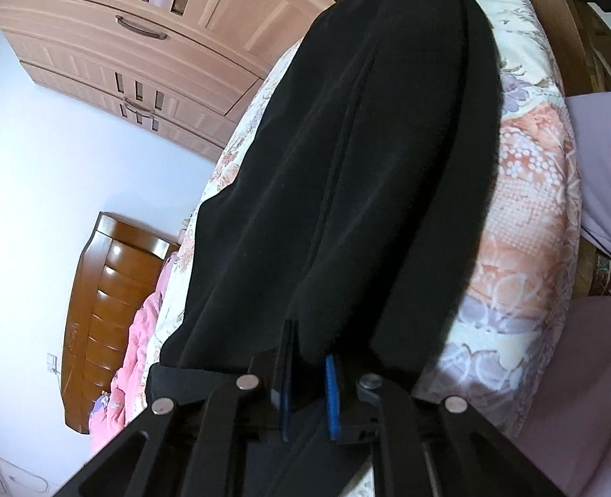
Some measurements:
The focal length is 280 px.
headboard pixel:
(109,306)
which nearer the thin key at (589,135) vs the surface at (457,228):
not in frame
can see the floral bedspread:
true
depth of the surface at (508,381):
0.065 m
